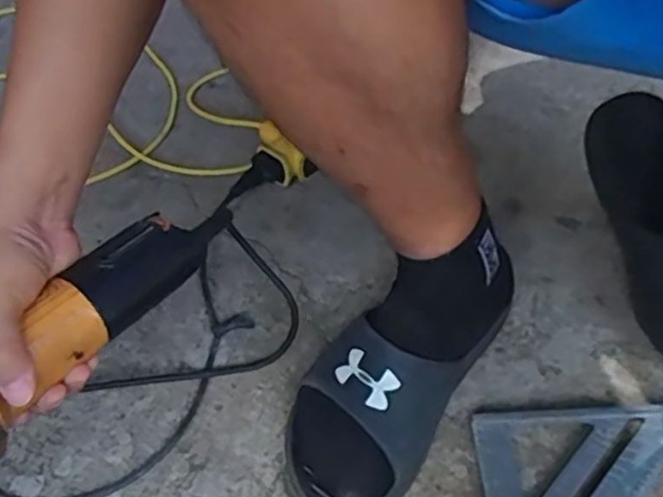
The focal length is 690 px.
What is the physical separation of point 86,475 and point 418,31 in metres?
0.436

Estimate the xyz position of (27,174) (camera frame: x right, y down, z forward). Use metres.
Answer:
(-0.190, -0.046, 0.417)

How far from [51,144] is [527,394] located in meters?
0.426

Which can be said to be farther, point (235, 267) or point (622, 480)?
point (235, 267)

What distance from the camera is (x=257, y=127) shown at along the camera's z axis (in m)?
0.807

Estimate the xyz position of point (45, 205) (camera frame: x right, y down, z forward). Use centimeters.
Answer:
(-18.2, -2.7, 42.2)

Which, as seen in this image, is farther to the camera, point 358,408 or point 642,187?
point 642,187

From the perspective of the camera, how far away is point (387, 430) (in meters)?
0.518

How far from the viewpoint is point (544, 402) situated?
0.588 m

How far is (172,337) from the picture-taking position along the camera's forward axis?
0.642 meters

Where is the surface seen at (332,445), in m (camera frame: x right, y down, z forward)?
(-0.001, 0.154, 0.532)

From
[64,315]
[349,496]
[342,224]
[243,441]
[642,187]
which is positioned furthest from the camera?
[342,224]

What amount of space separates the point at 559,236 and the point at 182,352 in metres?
0.390

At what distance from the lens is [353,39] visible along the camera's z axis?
1.034ft

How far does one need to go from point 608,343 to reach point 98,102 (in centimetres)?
47.1

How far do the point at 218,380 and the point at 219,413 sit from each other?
3.2cm

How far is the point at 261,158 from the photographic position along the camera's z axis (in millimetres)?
753

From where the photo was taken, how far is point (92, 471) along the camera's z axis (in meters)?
0.547

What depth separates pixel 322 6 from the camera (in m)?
0.298

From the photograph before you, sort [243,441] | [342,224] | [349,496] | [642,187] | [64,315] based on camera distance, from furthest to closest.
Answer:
[342,224] → [642,187] → [243,441] → [349,496] → [64,315]

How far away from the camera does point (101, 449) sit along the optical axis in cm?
56.1

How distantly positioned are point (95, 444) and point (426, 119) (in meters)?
0.390

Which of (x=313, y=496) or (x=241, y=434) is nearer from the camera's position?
(x=313, y=496)
